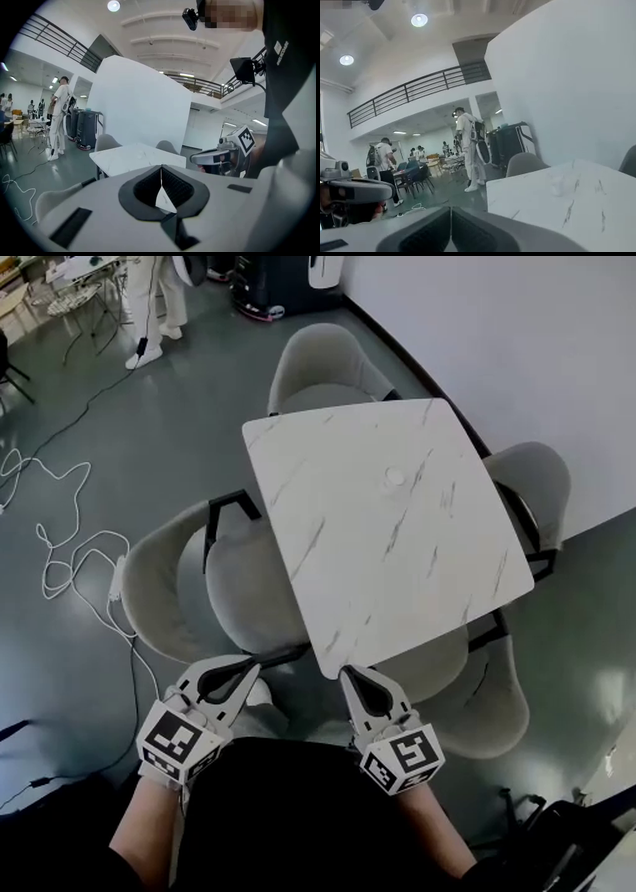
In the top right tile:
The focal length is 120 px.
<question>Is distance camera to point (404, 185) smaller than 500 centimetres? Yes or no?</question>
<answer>yes</answer>
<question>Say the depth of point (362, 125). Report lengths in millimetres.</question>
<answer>3331 millimetres</answer>
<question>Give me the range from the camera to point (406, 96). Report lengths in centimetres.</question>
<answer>380.3 centimetres</answer>
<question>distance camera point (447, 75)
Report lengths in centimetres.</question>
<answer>413.4 centimetres</answer>
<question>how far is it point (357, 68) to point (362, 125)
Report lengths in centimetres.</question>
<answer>255.2 centimetres</answer>
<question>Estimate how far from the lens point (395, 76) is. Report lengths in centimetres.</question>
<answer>381.1 centimetres</answer>
